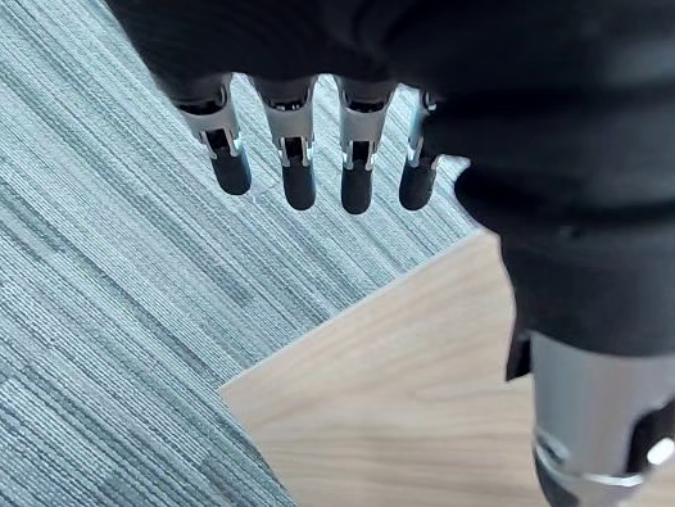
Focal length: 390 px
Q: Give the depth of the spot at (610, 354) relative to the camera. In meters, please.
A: 0.053 m
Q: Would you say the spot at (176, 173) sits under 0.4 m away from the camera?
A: no
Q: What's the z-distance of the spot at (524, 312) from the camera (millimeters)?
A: 60 mm
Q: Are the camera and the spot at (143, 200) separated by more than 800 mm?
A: no
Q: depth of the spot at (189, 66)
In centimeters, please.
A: 7.8 cm
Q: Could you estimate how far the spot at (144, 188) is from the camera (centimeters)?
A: 60.3 cm
